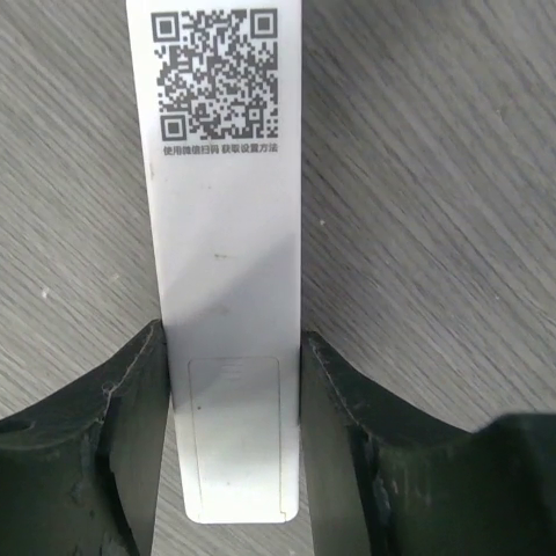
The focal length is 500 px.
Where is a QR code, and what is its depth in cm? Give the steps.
Location: (216, 45)
Edge pixels: (157, 77), (276, 73)
Apparent size = sqrt((276 - 157)^2 + (77 - 73)^2) = 119 px
True size: about 2.4 cm
Depth = focal length * true size / apparent size = 500 * 2.4 / 119 = 10.1 cm
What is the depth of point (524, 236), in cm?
13.4
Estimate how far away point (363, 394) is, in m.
0.091
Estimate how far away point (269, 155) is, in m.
0.109
